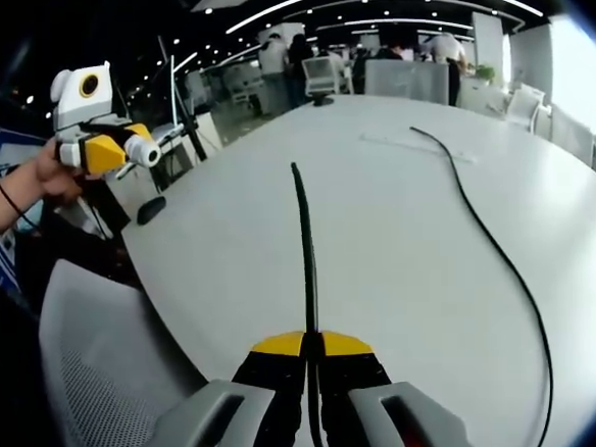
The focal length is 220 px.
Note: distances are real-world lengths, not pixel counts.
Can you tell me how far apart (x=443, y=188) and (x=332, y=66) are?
278.3cm

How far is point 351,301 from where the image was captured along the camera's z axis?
0.22 metres

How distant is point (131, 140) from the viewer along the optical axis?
116 millimetres

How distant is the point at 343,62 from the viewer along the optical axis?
2510 mm

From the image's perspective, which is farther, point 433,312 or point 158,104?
point 158,104

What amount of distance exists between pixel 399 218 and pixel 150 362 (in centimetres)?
40.6

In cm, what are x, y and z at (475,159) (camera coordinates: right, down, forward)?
(41.3, -15.3, 36.4)

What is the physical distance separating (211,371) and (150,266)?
9.89 inches

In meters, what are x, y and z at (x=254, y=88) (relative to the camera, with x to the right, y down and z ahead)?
(-0.903, -2.760, 3.734)

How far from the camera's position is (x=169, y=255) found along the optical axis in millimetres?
344

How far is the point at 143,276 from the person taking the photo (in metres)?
0.32

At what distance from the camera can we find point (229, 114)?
4.25 m

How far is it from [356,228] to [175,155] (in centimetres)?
235.6

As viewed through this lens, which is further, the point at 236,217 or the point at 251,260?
the point at 236,217

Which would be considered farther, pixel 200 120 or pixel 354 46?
pixel 354 46

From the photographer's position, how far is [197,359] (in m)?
0.20

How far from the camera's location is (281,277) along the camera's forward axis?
0.869 ft
